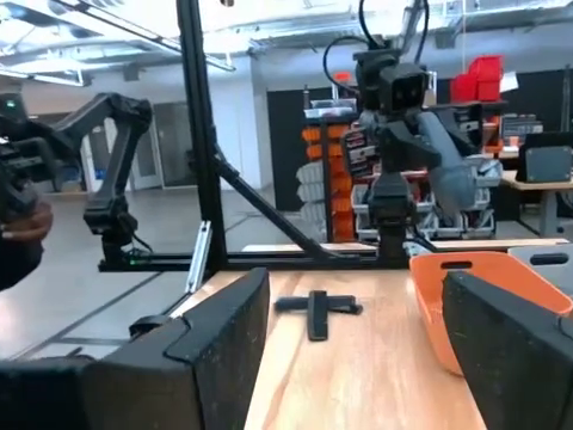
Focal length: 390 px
Input: how far away is the surface at (198, 50) from the camera in this shot
Output: Roughly 0.73 meters.
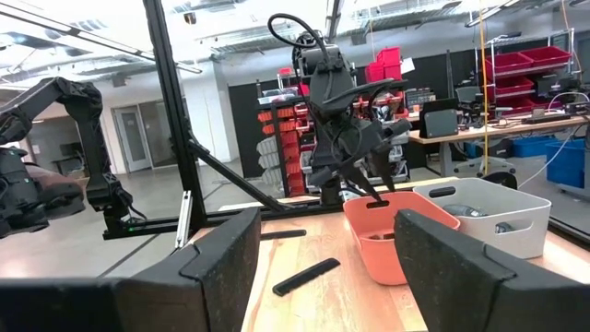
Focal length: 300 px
Input: how far away is the surface at (209, 319) from the camera in this shot
Output: Roughly 0.06 meters.
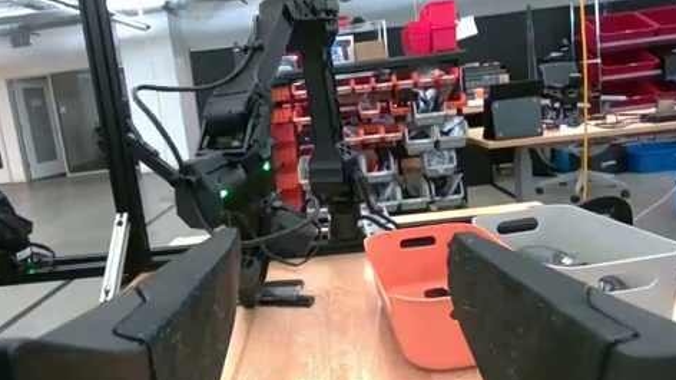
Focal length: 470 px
Input: how far away is the surface at (295, 19) from the camera in this shot
Output: Roughly 0.63 meters.
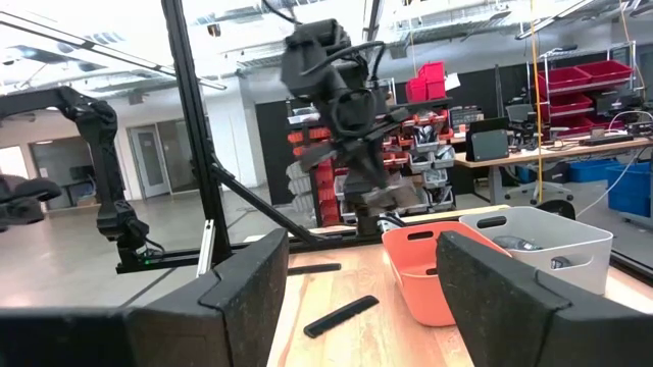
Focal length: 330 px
Input: how far away is the surface at (497, 312) from the camera in this shot
Output: Roughly 0.07 meters.
